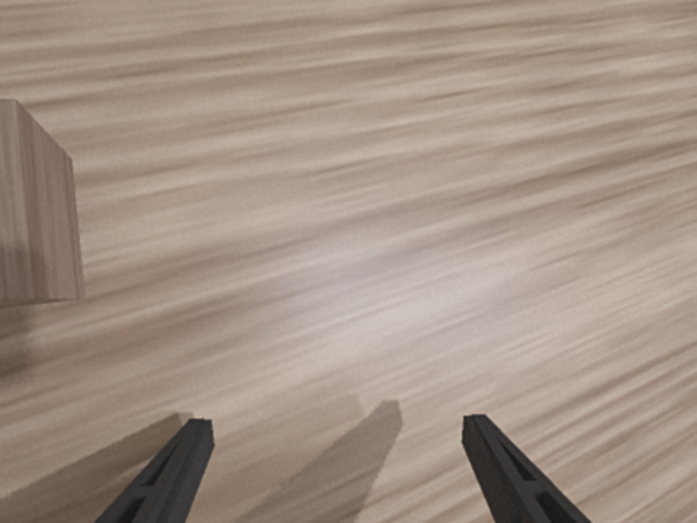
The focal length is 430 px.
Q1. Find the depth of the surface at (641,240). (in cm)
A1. Approx. 19.3 centimeters

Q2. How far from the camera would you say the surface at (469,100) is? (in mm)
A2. Approx. 170 millimeters

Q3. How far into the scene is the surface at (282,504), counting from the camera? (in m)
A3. Approx. 0.133 meters

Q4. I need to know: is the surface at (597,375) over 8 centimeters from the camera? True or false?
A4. True

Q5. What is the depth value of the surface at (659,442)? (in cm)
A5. Approx. 18.6 centimeters

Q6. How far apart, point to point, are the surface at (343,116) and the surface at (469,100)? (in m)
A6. Approx. 0.054 meters

